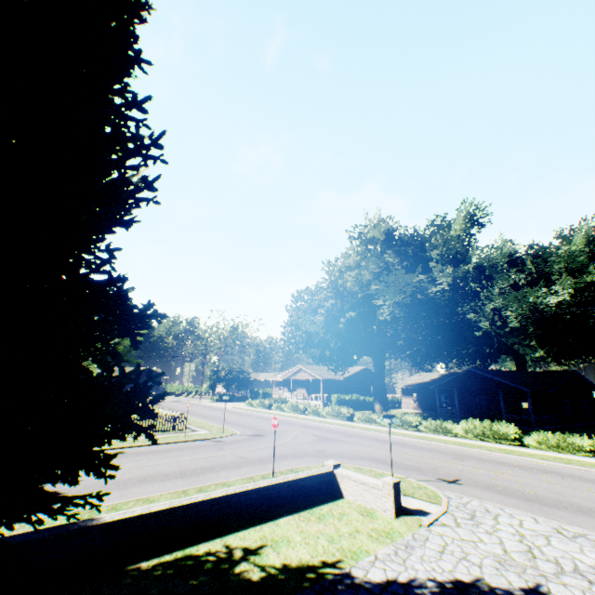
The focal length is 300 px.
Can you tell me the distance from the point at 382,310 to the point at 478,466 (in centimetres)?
1463

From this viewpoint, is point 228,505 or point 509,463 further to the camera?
point 509,463

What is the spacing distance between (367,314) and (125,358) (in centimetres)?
2754

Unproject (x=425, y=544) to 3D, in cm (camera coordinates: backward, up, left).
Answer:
(-746, -619, -320)

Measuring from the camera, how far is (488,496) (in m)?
10.7

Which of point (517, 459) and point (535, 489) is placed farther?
point (517, 459)

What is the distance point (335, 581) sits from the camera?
19.6 feet

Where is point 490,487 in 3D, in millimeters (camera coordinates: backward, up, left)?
(-11703, -7479, -7589)

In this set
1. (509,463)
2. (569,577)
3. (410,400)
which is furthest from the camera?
(410,400)

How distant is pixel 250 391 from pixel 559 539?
188ft

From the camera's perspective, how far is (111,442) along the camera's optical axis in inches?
210

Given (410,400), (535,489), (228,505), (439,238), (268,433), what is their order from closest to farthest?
1. (228,505)
2. (535,489)
3. (268,433)
4. (439,238)
5. (410,400)

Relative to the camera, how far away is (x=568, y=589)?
19.3 ft

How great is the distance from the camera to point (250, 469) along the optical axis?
13406 millimetres

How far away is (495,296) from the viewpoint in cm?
4538

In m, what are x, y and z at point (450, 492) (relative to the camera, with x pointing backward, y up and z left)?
(-11.09, -7.26, -5.70)

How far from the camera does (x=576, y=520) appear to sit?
29.4 ft

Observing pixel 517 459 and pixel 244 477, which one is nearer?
pixel 244 477

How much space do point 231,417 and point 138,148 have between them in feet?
98.6

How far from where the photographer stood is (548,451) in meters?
18.3

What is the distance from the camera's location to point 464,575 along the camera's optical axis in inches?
246

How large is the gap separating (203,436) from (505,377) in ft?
100

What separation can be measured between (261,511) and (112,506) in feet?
14.8
